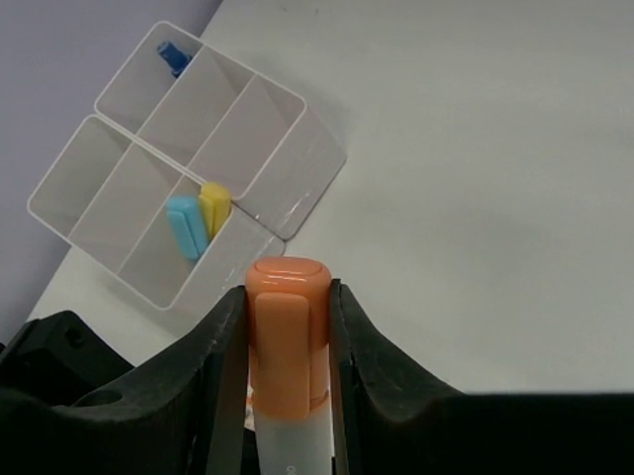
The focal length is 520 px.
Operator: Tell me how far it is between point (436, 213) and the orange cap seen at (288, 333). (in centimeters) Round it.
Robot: 25 cm
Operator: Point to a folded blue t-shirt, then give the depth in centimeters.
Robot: can't see any folded blue t-shirt
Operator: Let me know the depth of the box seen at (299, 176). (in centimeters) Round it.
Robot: 41 cm
